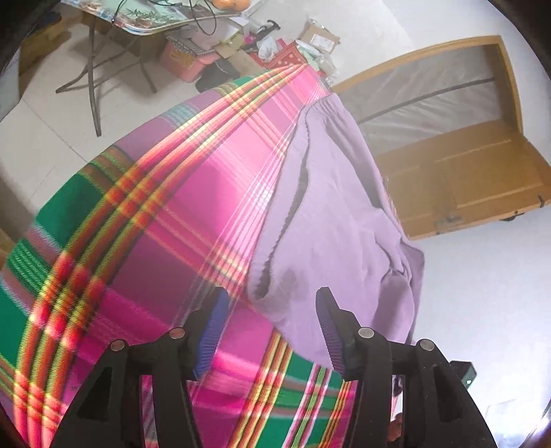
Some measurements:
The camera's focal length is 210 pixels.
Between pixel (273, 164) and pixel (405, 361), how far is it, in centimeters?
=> 17.9 cm
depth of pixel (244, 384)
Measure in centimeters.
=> 11.8 cm
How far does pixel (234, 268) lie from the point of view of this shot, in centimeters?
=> 13.7 cm
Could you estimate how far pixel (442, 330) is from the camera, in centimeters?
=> 82.1 cm
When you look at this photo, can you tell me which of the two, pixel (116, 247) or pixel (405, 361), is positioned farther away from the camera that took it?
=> Pixel (116, 247)
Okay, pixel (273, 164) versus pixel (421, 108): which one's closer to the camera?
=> Pixel (273, 164)
